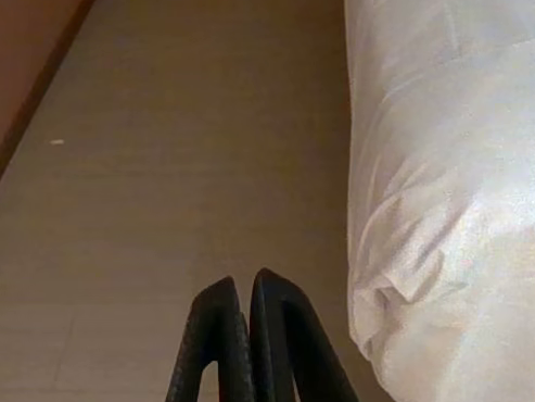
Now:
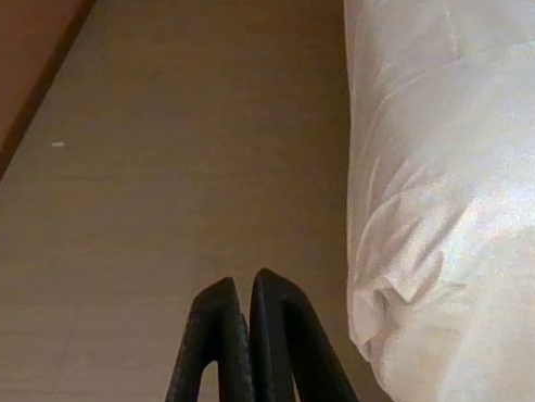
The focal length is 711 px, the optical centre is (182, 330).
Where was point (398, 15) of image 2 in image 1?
[399, 13]
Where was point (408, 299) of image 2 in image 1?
[409, 298]
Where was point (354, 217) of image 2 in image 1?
[354, 216]
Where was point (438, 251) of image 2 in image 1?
[439, 250]
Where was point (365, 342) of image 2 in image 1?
[365, 341]
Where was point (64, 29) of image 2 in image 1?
[64, 27]
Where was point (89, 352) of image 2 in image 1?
[89, 350]
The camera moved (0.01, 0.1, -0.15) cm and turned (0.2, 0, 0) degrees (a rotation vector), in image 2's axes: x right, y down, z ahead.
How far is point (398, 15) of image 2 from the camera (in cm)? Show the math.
Same point in image 1: (399, 13)
Lens distortion: small
Corrected for the turn = (399, 13) rotated by (-0.2, 0, 0) degrees = (399, 16)
Disparity in x = 399 - 398 = 1 px, too small to triangulate
Depth by eye ~ 61.6 cm
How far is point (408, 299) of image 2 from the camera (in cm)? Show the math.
Same point in image 1: (409, 298)
Lens distortion: small
Corrected for the turn = (409, 298) rotated by (-0.2, 0, 0) degrees = (409, 300)
Disparity in x = 409 - 408 = 1 px, too small to triangulate
Depth by eye ~ 47.0 cm
